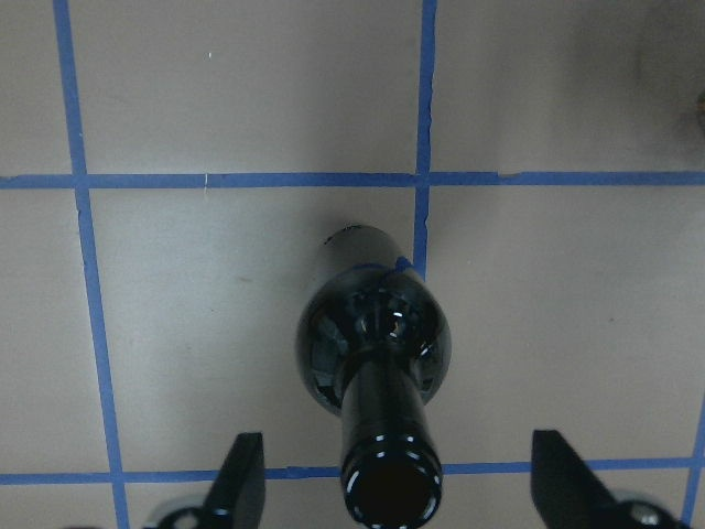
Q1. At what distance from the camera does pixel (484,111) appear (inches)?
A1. ~14.0 in

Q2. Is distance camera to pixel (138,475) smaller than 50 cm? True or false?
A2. true

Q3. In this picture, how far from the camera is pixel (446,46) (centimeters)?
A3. ~34.3 cm

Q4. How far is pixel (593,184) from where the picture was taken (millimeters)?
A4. ~369 mm

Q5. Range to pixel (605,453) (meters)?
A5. ~0.425 m

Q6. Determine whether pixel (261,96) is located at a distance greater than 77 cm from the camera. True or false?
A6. false

